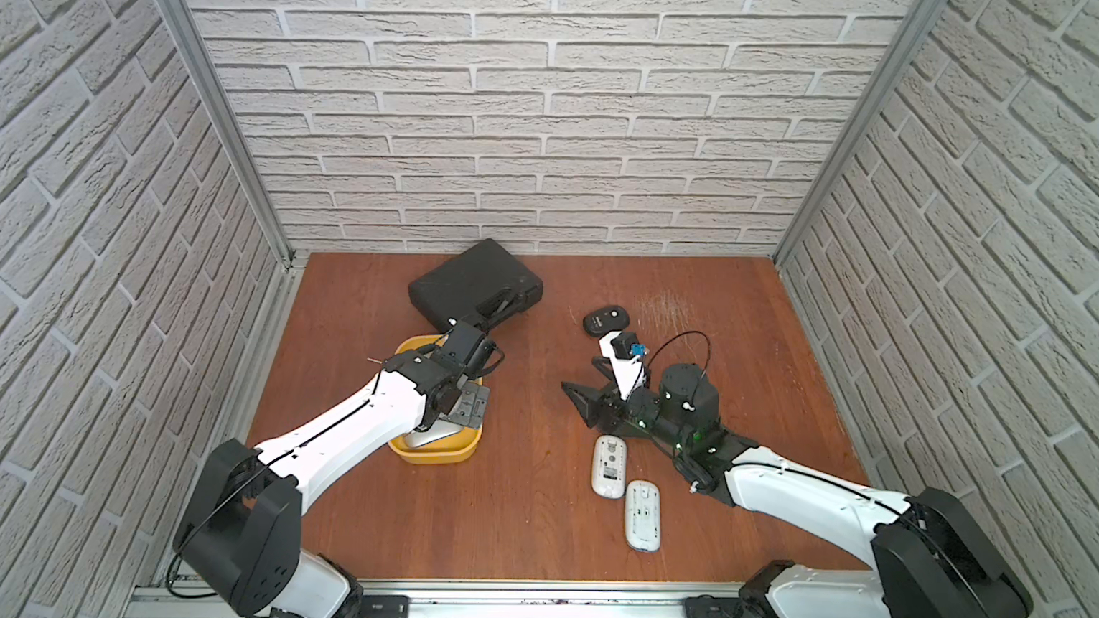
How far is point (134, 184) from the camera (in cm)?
75.8
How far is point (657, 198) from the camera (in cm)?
114.7
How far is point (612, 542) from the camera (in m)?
0.83
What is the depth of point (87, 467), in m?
0.69
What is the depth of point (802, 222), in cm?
115.3
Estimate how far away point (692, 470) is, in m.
0.65
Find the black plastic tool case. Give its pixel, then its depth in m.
(481, 286), 1.094 m
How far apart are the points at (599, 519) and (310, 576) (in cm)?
47.1
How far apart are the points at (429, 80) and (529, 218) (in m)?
0.38
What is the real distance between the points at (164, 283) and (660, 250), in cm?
101.6
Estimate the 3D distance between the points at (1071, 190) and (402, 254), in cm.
111.5
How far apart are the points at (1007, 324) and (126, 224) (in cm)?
122.4
